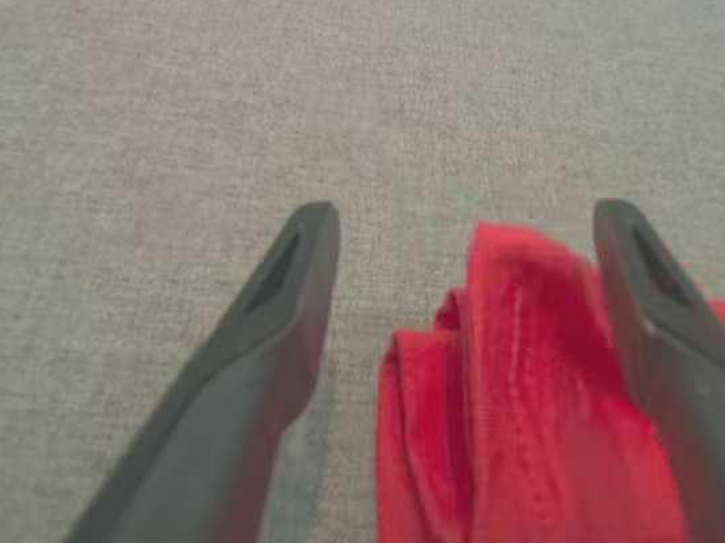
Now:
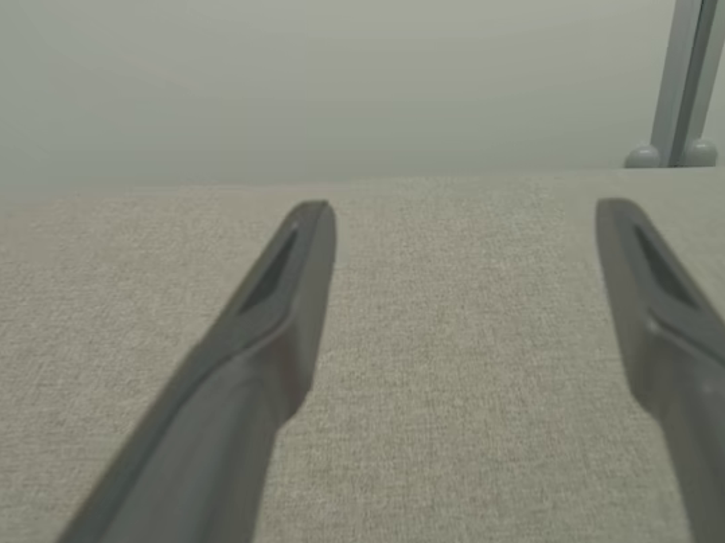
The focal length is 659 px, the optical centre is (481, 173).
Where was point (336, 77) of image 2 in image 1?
out of view
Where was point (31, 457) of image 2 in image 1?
[47, 38]
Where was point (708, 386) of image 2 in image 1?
on the gripper
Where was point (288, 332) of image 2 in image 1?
on the gripper
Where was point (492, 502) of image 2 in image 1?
[585, 174]
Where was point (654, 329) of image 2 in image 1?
on the gripper
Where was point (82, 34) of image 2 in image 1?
out of view
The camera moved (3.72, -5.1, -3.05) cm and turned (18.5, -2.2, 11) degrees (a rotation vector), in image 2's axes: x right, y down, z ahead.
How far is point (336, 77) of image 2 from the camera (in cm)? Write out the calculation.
Match in image 1: out of view, so can't triangulate
Estimated depth ≈ 64.8 cm
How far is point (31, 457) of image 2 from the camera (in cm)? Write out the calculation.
Match in image 1: (47, 38)
Lens distortion: too large to triangulate
Estimated depth ≈ 21.6 cm
